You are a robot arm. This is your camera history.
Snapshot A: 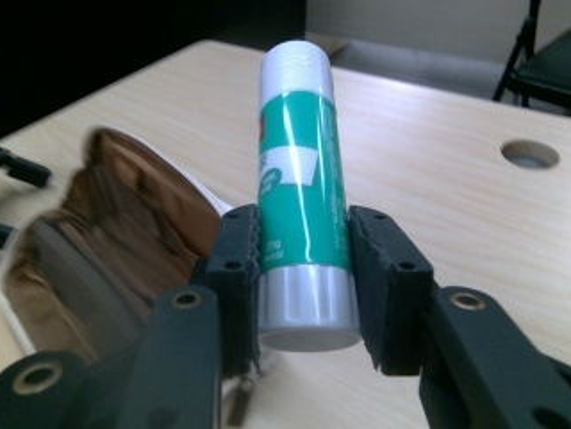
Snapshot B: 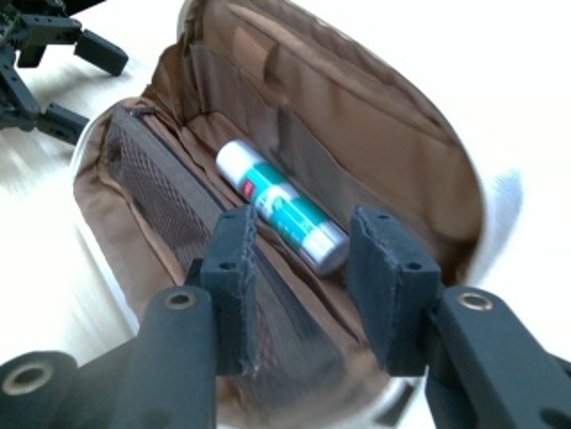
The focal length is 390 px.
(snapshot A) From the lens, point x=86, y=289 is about 25.9 cm away.
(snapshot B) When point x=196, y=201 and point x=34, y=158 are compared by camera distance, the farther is point x=34, y=158.
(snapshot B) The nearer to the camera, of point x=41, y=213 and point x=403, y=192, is point x=403, y=192.
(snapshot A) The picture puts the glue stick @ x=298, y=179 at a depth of 9.8 cm.
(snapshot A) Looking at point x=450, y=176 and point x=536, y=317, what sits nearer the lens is point x=536, y=317.
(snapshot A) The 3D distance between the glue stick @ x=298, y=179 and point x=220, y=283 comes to 3.7 cm.
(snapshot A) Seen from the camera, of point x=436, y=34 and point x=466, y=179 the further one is point x=436, y=34.
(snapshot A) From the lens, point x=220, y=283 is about 7.3 cm away.
